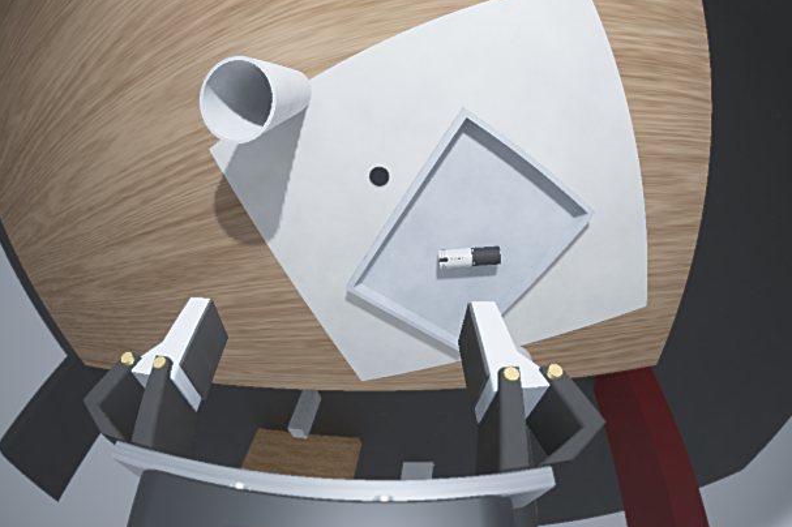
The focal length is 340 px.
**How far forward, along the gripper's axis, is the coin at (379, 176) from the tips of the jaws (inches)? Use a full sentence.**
In the pointing direction, the distance still to close between the jaws and the coin at (379, 176) is 10.1 in.

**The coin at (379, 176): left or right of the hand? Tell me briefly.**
The coin at (379, 176) is positioned to the gripper's right.

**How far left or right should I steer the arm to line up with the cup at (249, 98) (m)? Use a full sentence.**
I need to move sideways to line up with the cup at (249, 98), and the move is 0.113 m left.

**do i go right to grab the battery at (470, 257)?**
yes

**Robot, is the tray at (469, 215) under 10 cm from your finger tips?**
no

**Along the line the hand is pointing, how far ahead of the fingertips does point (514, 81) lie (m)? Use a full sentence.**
The forward offset of point (514, 81) from the gripper's fingertips along the approach axis is 0.249 m.

